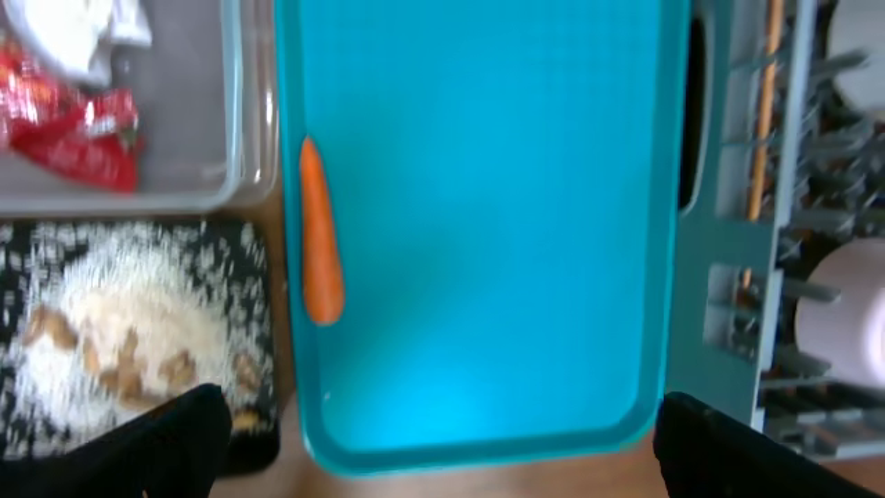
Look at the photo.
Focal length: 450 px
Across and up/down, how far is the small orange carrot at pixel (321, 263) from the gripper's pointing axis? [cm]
Left 8.6 centimeters / down 7.6 centimeters
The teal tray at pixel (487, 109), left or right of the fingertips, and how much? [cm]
Right 3.3 centimeters
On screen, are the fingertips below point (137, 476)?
No
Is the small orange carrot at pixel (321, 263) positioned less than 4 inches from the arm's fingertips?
No
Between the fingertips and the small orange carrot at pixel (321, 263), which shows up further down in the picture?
The fingertips
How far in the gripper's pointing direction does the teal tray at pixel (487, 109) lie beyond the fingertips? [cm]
~28.2 centimeters
